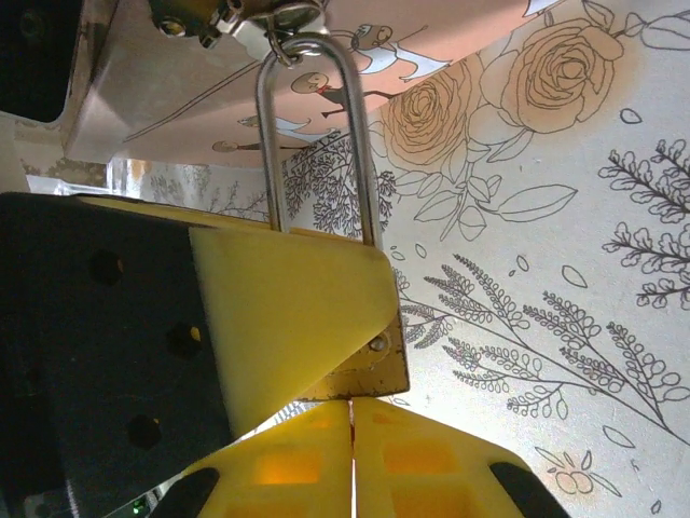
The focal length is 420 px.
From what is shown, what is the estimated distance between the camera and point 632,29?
0.292 feet

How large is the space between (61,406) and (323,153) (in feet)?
0.427

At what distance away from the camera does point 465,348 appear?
0.124 meters

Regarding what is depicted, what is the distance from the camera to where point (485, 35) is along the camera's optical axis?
0.363 feet

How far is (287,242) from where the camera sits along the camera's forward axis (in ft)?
0.239

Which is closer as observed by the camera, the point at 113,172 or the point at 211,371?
the point at 211,371

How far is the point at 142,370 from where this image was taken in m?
0.069

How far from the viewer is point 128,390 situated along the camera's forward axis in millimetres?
69

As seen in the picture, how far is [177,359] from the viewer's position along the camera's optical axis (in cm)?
6.8

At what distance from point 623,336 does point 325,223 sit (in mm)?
113

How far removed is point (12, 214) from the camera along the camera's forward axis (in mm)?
66

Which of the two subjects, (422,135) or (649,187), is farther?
(422,135)

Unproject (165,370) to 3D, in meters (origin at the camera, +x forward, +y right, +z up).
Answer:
(0.068, -0.030, -0.018)

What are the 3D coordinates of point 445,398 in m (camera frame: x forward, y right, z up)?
(0.131, 0.030, -0.044)

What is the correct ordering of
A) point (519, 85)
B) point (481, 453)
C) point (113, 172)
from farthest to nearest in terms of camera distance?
point (113, 172)
point (519, 85)
point (481, 453)

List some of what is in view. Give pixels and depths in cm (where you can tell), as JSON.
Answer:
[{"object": "padlock", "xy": [380, 362], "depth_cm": 9.0}, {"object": "shackle", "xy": [363, 141]}, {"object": "small metal fitting", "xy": [232, 14]}]

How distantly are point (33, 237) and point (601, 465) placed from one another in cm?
12.5

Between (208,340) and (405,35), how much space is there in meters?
0.091
